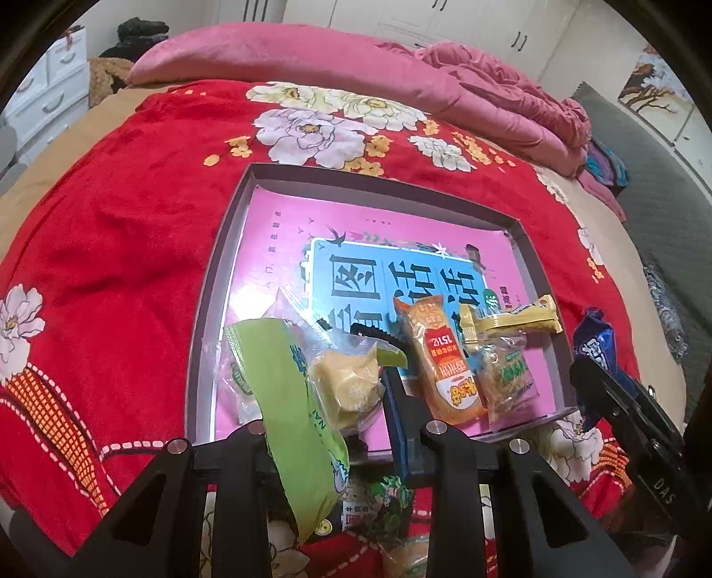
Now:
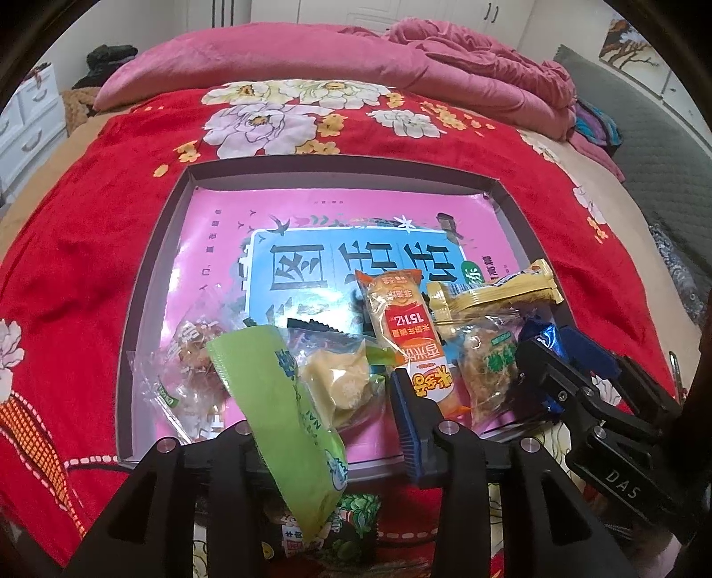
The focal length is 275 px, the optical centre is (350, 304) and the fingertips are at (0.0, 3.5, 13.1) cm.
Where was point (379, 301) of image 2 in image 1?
[419, 326]
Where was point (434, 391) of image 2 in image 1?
[465, 398]
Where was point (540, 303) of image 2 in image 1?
[544, 331]
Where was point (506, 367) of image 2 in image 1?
[516, 377]
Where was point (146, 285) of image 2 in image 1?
[214, 274]
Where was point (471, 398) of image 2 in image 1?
[489, 402]
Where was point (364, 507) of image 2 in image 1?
[403, 486]
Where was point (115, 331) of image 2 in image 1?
[169, 315]
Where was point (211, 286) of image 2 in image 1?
[275, 285]
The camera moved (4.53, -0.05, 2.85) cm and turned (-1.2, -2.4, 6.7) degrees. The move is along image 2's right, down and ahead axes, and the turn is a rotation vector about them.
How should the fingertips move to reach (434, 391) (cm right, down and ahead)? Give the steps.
Match in image 1: (465, 398)
Lens distortion: too large to triangulate
Depth ≈ 12.9 cm
Right of the camera ≈ 4.2 cm
Down from the camera ≈ 4.3 cm
Offset = (right, down, depth) - fingertips = (4.2, 4.3, 12.9) - (0.0, 3.5, 13.1) = (4.2, 0.8, -0.2) cm
Between the fingers? maybe
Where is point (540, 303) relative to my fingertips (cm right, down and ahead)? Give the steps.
Match in image 1: (544, 331)
Lens distortion: too large to triangulate
Depth ≈ 17.4 cm
Right of the camera ≈ 14.5 cm
Down from the camera ≈ -0.1 cm
Offset = (right, down, depth) - fingertips = (14.5, -0.1, 17.4) - (0.0, 3.5, 13.1) = (14.5, -3.6, 4.3) cm
Between the fingers? no
